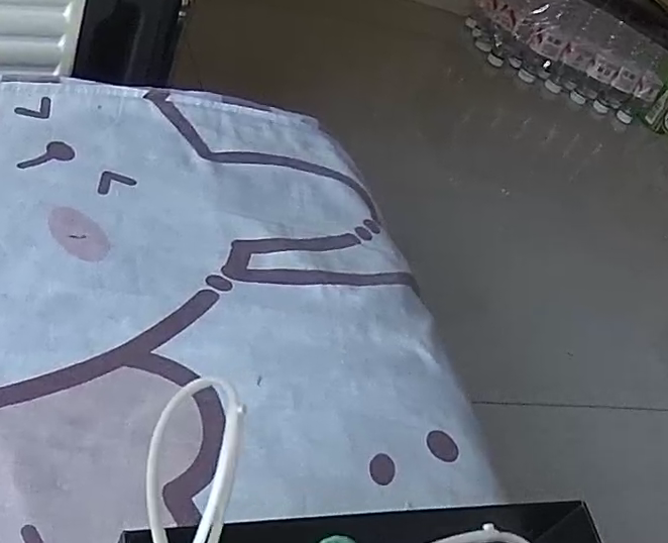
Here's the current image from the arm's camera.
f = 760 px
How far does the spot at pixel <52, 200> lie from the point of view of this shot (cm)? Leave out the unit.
41.1
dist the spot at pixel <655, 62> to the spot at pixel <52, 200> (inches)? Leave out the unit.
50.8
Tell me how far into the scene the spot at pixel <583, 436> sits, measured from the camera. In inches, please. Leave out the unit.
27.5
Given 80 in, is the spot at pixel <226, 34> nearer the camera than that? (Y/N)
Y
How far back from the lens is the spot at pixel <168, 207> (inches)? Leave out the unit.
17.3
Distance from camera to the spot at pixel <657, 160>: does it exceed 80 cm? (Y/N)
Y
